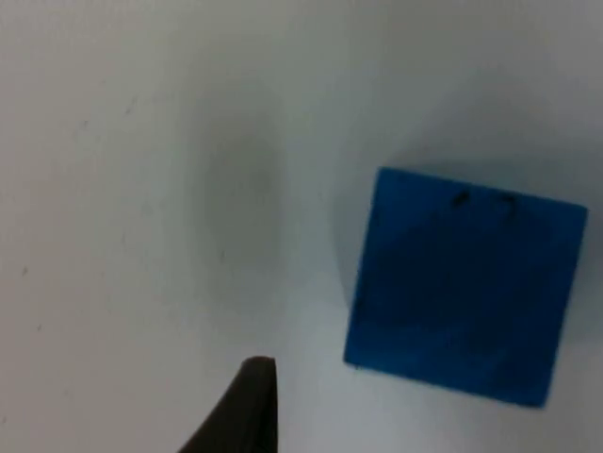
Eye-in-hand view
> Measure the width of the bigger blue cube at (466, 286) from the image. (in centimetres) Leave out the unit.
4.5
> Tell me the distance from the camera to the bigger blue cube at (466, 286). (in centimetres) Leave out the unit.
12.9
